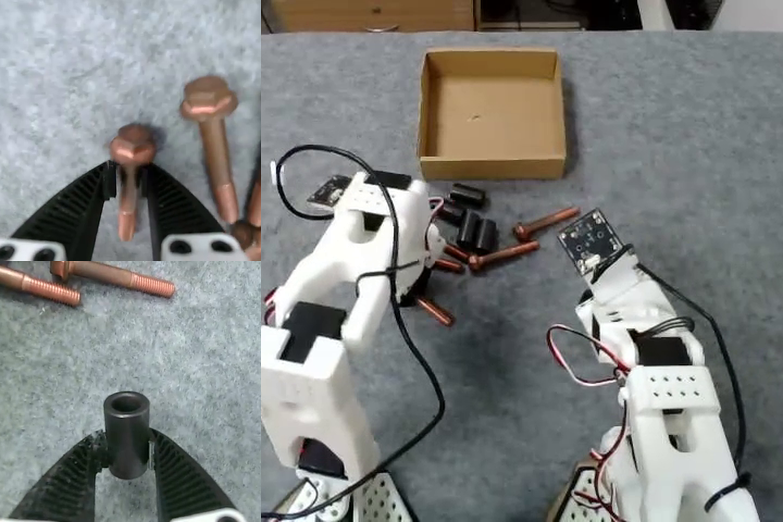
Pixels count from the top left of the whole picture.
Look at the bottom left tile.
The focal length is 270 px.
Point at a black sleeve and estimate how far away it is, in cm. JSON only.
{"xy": [126, 431], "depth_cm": 11.3}
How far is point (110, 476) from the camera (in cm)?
15.2
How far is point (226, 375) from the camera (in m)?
0.183
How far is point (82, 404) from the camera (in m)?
0.151
